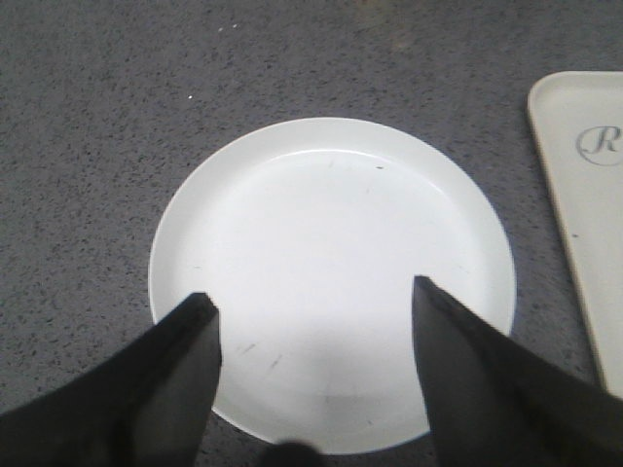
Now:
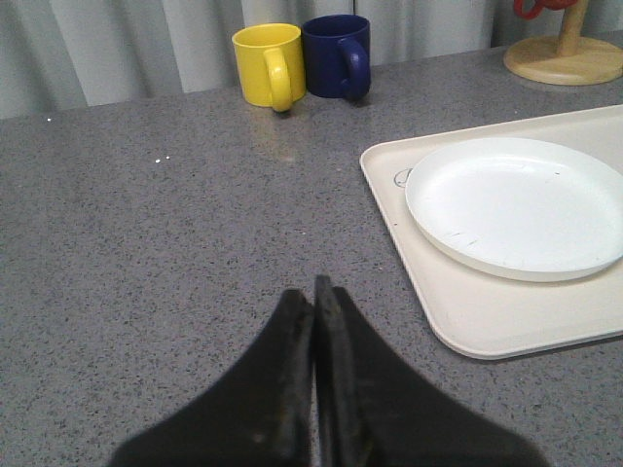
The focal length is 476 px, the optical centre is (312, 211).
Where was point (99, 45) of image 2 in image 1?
out of view
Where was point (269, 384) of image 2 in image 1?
on the gripper
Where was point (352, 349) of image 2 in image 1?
on the gripper
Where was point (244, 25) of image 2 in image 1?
out of view
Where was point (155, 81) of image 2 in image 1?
out of view
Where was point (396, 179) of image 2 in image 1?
[581, 143]
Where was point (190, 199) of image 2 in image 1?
[258, 112]
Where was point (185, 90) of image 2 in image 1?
out of view
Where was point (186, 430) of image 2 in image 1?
on the gripper
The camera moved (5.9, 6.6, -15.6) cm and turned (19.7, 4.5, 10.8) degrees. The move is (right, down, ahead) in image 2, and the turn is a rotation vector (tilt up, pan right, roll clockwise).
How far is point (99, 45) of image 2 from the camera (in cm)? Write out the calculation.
In image 1: out of view, so can't triangulate
Depth by eye ≈ 64.1 cm
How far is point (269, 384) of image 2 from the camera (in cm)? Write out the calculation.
In image 1: it moves with the camera, so can't triangulate
Depth by eye ≈ 7.6 cm
